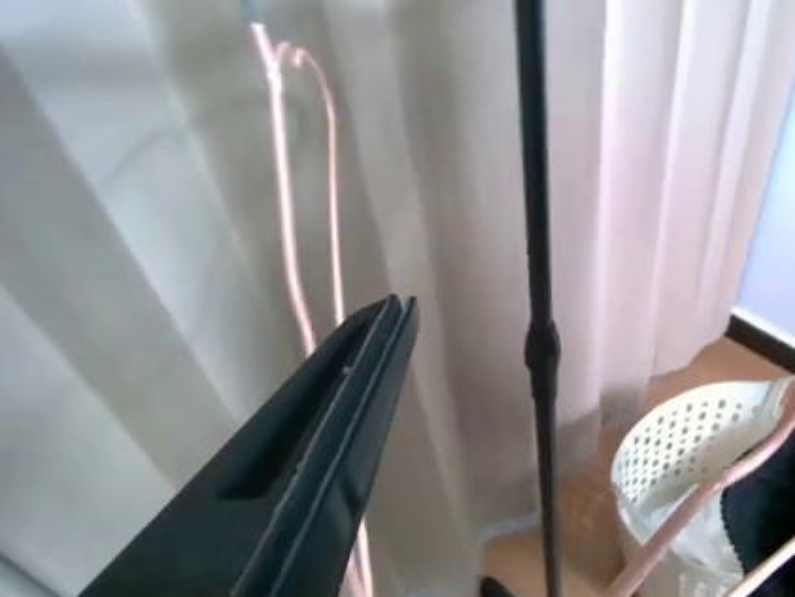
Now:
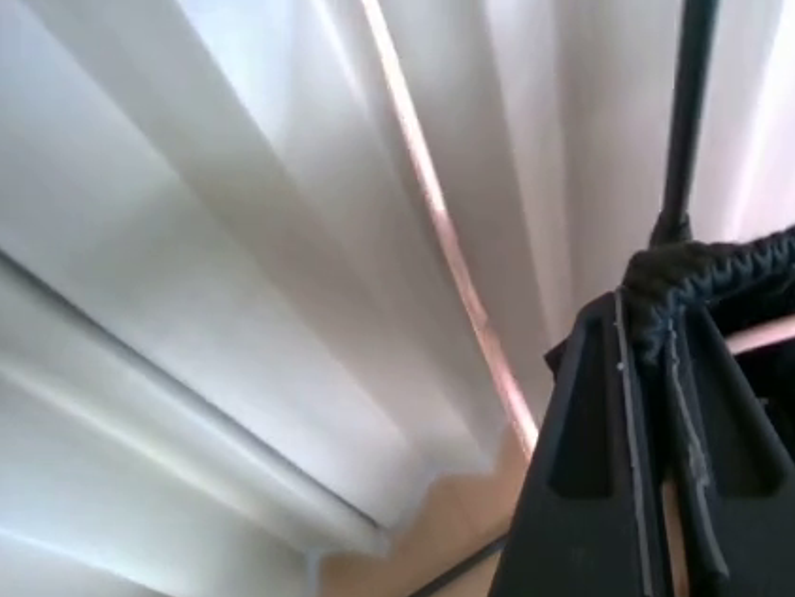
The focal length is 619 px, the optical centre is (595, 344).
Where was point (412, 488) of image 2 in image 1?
out of view
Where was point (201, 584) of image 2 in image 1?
out of view
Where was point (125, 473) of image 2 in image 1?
out of view
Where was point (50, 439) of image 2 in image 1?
out of view
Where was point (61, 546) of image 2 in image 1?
out of view
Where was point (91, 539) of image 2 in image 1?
out of view
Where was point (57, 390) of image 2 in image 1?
out of view
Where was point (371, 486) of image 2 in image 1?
out of view
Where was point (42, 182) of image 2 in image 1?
out of view
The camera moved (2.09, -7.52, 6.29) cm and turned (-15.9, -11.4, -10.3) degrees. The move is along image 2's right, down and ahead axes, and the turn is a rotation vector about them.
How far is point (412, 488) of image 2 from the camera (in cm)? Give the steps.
Match in image 1: out of view, so can't triangulate
Depth: about 124.2 cm
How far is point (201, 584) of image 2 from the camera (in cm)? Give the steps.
Match in image 1: out of view, so can't triangulate
Depth: about 96.2 cm
